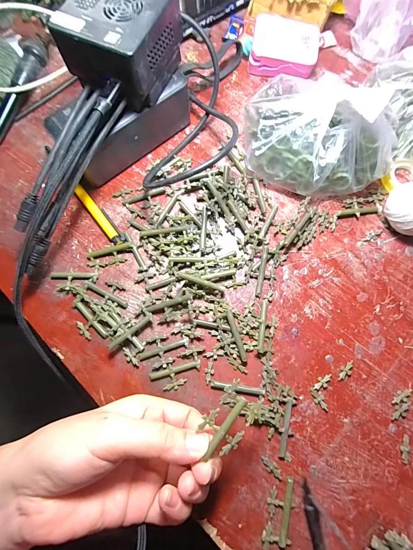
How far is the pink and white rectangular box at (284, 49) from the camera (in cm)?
29.1
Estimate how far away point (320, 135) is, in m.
0.205
